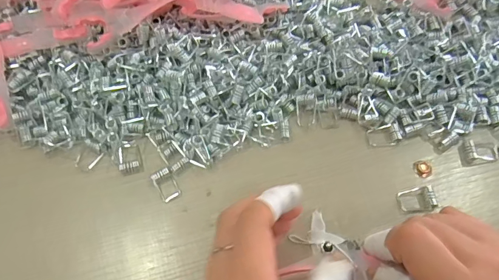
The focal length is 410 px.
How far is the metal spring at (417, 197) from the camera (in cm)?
26.3
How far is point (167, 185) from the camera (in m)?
0.273
